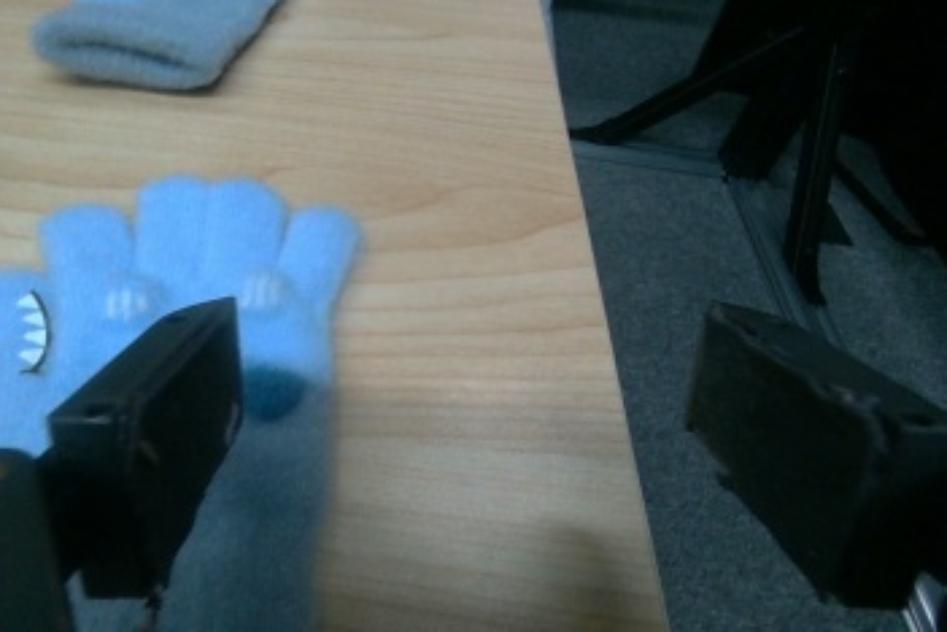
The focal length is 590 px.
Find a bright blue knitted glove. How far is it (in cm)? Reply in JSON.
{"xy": [155, 36], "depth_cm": 18.4}
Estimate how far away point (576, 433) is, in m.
0.129
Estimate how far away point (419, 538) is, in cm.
11.2
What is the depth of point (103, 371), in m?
0.072
